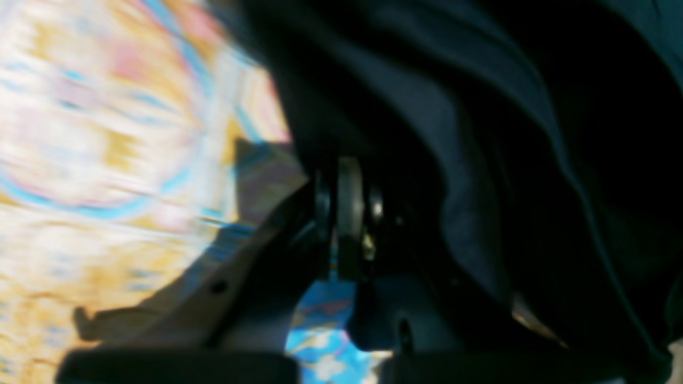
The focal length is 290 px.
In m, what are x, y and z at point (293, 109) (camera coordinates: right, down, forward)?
(-0.021, -0.034, 0.116)

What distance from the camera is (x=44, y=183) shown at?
0.339 ft

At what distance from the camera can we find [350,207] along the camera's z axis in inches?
3.71

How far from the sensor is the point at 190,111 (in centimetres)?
11.1

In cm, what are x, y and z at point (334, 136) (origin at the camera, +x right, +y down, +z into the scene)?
(-0.5, -2.4, 11.8)

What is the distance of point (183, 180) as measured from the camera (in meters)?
0.114

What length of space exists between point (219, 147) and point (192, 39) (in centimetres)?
4.0

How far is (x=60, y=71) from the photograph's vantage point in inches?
3.90

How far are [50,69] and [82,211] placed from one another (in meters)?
0.051

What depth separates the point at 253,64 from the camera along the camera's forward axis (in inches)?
4.45

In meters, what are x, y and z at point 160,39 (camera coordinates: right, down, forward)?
(-0.068, -0.056, 0.104)

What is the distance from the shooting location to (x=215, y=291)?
62 millimetres

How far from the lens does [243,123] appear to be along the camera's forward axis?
116 millimetres

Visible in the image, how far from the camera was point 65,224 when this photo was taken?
0.351ft

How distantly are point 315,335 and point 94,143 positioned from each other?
0.118 m

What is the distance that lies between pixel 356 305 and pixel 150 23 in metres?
0.138

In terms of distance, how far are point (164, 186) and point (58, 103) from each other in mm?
44

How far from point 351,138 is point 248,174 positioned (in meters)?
0.045
